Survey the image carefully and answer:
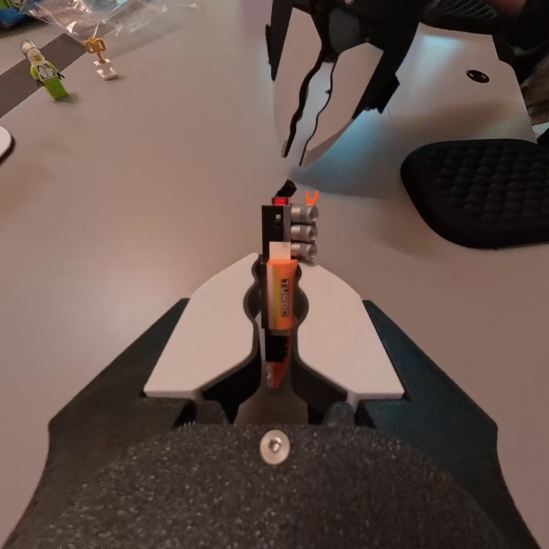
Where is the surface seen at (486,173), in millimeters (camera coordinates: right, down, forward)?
(210, -99, 242)

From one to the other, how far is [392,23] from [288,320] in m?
0.193

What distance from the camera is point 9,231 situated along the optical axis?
0.195 meters

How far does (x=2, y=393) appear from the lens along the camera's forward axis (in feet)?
0.484

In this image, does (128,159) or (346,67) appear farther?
(128,159)

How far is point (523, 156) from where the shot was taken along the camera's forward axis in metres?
0.258

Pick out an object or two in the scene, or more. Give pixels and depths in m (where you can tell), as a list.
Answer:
- wide pale grey table (162, 177): 0.233 m
- car (279, 286): 0.111 m
- black mesh office-chair seat (487, 193)
- round black cable grommet (477, 76)

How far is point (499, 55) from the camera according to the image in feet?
1.408

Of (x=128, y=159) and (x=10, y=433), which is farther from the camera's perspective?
(x=128, y=159)

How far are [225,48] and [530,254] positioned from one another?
44.3 centimetres

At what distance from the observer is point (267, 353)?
0.128 m

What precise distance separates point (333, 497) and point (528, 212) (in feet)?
0.982

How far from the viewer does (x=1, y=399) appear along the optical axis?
5.75 inches

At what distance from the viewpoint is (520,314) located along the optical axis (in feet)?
0.648

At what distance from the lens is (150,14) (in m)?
0.358

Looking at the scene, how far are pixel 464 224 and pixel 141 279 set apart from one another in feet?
0.882

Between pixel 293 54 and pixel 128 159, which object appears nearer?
pixel 293 54

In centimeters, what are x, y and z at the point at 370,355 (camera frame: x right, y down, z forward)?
(2.8, 2.4, 7.2)
